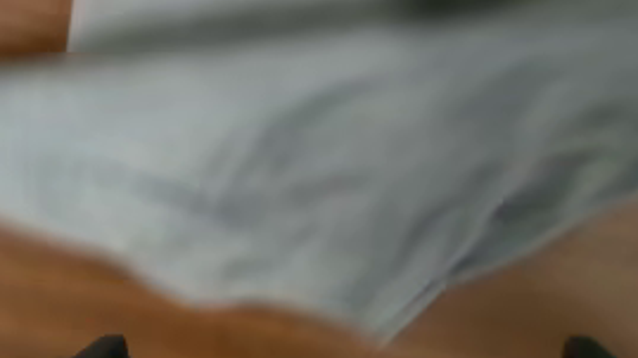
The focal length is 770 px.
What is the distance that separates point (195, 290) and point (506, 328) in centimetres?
11.1

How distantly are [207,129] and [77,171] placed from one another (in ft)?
0.114

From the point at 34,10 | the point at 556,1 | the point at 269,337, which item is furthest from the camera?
the point at 269,337

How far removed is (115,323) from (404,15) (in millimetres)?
126

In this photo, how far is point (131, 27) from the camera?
0.177 meters

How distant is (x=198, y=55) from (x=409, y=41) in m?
0.053

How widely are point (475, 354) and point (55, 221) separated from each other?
15.3 centimetres

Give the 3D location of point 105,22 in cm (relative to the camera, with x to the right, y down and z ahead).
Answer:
(-4.9, -3.6, 17.5)

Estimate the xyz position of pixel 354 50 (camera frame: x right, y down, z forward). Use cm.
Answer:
(0.9, -3.2, 19.1)

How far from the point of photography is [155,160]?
7.94 inches

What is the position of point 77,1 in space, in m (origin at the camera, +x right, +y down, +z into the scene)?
(-0.054, -0.040, 0.171)

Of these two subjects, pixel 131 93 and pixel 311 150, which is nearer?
pixel 131 93

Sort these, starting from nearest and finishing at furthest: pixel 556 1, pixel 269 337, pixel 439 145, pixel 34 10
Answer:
pixel 34 10
pixel 556 1
pixel 439 145
pixel 269 337

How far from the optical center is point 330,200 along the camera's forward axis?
221 millimetres

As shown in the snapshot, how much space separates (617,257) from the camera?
0.260 m

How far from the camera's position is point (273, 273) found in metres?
0.235

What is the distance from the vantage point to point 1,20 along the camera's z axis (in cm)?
17.1

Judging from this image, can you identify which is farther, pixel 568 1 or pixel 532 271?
pixel 532 271

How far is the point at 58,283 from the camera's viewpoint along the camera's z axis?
222 mm

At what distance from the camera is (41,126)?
0.190 meters

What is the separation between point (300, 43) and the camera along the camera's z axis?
0.187 metres

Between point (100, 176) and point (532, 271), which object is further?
point (532, 271)

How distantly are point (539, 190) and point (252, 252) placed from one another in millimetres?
88
